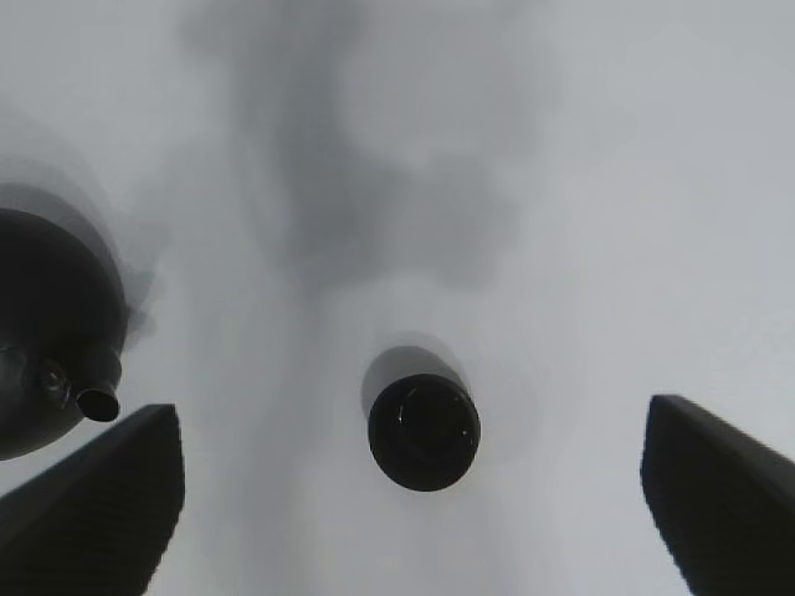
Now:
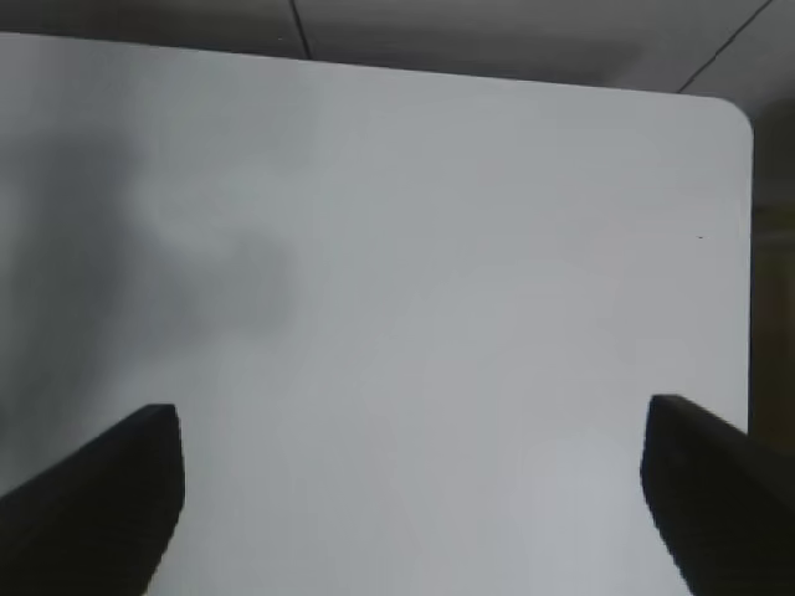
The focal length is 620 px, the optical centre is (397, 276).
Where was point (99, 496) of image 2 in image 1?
on the gripper
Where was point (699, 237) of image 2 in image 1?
out of view
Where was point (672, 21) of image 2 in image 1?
out of view
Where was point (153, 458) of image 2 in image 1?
on the gripper
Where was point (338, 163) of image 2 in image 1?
out of view
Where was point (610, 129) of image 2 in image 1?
out of view
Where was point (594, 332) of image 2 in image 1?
out of view
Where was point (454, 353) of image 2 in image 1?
out of view
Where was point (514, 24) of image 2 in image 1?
out of view
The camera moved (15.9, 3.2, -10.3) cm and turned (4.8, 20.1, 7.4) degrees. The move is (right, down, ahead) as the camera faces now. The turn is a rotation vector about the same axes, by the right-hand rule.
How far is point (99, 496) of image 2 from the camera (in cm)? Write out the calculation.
Match in image 1: it moves with the camera, so can't triangulate
Estimated depth: about 9.1 cm
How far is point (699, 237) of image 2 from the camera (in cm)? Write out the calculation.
Match in image 1: out of view, so can't triangulate
Estimated depth: about 49.2 cm
